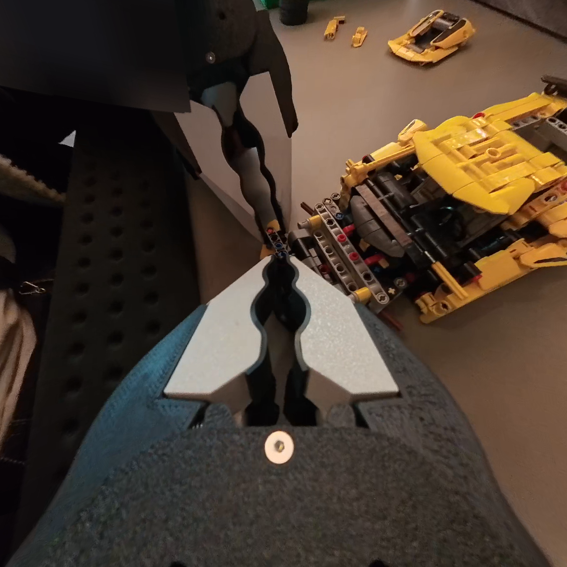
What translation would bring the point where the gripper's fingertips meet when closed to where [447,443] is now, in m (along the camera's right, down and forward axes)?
(0.038, 0.051, -0.099)

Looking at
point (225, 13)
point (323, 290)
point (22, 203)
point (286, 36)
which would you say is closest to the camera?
point (323, 290)

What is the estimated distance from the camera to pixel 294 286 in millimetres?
105

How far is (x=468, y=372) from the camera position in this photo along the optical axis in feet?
0.491

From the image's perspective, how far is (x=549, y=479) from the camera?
0.414 ft

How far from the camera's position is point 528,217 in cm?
13.7

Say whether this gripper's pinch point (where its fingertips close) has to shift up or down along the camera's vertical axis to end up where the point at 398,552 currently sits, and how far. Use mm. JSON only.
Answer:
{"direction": "down", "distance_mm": 57}

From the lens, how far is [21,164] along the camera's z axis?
21.3cm

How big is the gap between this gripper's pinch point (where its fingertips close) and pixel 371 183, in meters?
0.080

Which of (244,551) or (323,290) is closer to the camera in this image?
(244,551)

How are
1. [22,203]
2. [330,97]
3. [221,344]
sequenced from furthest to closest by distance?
[330,97] > [22,203] > [221,344]

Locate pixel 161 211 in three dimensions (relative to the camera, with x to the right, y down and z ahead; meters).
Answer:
(-0.099, -0.059, 0.194)

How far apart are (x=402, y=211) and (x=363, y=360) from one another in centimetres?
11.6

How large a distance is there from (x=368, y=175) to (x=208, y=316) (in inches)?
5.71

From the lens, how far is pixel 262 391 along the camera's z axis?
0.076 m

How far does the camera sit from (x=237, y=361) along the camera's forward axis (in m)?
0.073

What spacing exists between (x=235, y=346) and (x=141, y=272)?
0.129 metres

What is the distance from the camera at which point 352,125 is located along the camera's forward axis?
0.257 metres

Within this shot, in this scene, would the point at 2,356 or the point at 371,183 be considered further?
the point at 2,356

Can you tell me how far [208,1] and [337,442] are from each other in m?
0.224

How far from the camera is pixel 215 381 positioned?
67 millimetres

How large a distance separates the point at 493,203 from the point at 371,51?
33.9 centimetres

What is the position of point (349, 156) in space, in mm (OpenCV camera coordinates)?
(66, -127, 237)

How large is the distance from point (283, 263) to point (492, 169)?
0.402ft

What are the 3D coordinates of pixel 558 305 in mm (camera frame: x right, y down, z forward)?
(190, 15, 165)

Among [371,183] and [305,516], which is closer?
[305,516]

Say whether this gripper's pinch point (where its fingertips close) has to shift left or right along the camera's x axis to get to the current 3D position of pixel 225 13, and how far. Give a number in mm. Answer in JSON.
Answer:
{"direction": "left", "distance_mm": 33}
